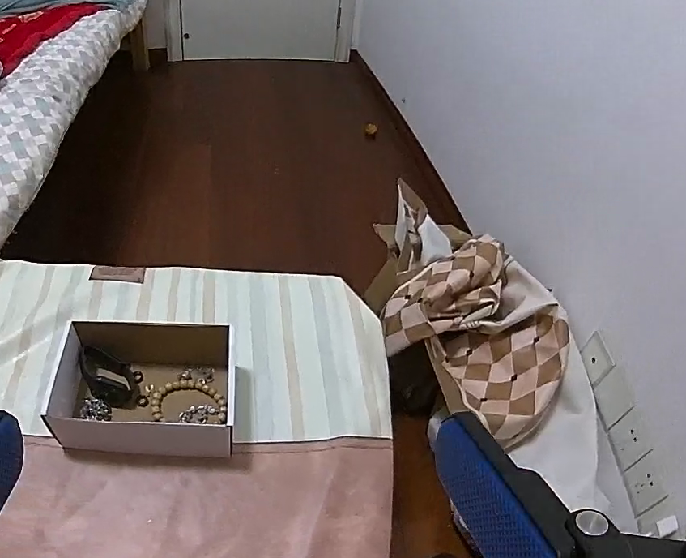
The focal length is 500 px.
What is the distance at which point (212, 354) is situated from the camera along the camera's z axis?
1.733ft

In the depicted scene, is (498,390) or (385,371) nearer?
(385,371)

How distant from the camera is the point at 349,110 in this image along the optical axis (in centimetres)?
205.1

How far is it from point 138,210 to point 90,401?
3.444 feet

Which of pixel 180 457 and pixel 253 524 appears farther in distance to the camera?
pixel 180 457

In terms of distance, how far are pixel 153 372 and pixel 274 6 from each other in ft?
7.153

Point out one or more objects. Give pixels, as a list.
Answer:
- bracelet (179, 398)

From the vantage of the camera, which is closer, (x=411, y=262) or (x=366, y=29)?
(x=411, y=262)

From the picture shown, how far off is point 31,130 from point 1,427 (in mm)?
990

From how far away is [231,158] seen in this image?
1665 mm

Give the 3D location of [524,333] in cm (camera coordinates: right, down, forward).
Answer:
(35.0, 10.2, 90.7)

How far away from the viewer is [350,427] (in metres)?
0.521

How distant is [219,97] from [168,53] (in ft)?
1.748

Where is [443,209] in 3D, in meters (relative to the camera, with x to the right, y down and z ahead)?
(0.326, -0.217, 1.573)

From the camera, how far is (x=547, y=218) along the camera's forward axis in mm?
1044

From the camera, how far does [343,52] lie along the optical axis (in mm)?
2417

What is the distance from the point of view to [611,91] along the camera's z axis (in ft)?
2.587

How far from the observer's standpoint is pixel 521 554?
0.261 feet
